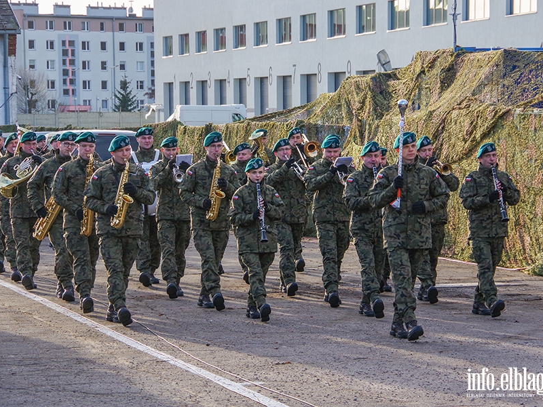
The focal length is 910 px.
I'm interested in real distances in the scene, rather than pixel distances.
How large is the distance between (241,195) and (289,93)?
1716 inches

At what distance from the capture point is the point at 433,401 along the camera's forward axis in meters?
6.90

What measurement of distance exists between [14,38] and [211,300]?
34.9 meters

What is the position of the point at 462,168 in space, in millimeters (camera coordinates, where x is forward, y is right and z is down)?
(14845, 3099, -567)

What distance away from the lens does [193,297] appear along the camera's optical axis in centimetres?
1177

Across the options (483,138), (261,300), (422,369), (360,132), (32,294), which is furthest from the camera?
(360,132)

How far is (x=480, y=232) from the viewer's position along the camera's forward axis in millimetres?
10452

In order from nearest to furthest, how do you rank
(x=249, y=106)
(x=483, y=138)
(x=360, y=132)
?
(x=483, y=138) → (x=360, y=132) → (x=249, y=106)

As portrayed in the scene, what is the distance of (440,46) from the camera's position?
41.6m

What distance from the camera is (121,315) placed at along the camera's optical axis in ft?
31.5

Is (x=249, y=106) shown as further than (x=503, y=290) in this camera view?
Yes

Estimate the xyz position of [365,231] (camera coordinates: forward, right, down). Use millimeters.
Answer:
(10433, 1072, 321)

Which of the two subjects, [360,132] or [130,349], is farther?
[360,132]

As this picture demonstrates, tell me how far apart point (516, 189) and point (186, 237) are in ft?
14.5

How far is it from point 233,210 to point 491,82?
8.18 meters

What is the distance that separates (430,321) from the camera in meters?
10.0

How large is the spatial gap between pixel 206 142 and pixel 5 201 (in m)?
3.95

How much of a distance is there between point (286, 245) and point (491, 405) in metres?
5.37

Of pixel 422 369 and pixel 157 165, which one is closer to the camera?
pixel 422 369

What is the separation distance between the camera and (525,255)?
13.7m

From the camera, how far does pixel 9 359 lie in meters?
8.22

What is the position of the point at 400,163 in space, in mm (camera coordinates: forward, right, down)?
(8965, 1267, -396)

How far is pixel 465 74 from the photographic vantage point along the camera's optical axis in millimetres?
17652
